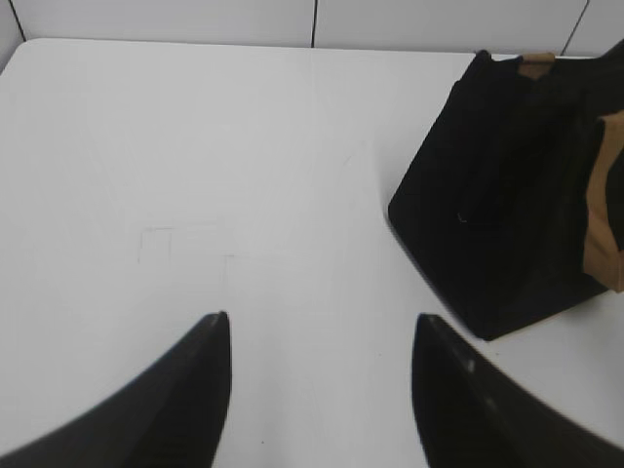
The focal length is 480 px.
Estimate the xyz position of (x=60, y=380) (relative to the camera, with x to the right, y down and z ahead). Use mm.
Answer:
(-175, 113, 337)

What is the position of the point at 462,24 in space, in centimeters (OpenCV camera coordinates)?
(21.4, -27.4, 68.5)

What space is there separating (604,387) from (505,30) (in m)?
0.529

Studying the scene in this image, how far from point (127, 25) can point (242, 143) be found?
0.842 ft

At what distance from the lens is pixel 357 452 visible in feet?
1.045

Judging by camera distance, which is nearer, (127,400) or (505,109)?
(127,400)

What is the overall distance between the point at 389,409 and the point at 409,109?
0.376m

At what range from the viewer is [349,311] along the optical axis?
389 millimetres

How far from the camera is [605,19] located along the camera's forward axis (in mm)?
701

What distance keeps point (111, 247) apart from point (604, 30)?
0.736 metres

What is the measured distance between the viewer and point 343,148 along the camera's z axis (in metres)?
0.534

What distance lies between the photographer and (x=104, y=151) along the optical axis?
50.6 cm

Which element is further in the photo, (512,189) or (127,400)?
(512,189)

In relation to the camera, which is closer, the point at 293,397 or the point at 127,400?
the point at 127,400

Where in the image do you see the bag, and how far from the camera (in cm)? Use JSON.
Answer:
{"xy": [507, 196], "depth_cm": 30.7}

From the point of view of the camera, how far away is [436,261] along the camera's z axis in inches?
15.56

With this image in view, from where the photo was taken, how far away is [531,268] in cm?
31.6

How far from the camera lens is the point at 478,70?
310 mm
